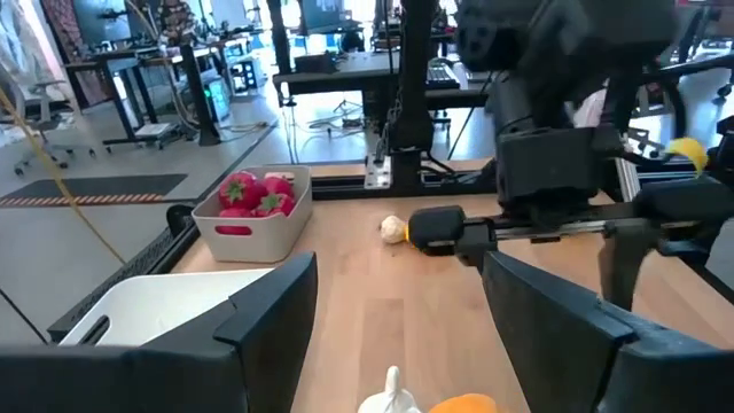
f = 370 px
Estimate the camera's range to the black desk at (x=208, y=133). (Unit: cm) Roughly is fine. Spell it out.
Three hundred eighty-six centimetres.
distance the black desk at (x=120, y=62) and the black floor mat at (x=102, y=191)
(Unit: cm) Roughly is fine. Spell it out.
One hundred forty-five centimetres.
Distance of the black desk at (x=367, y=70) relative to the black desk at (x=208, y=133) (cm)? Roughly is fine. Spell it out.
Three hundred sixteen centimetres.
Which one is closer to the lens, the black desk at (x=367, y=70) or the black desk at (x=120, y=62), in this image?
The black desk at (x=367, y=70).
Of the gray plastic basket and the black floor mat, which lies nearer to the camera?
The gray plastic basket.
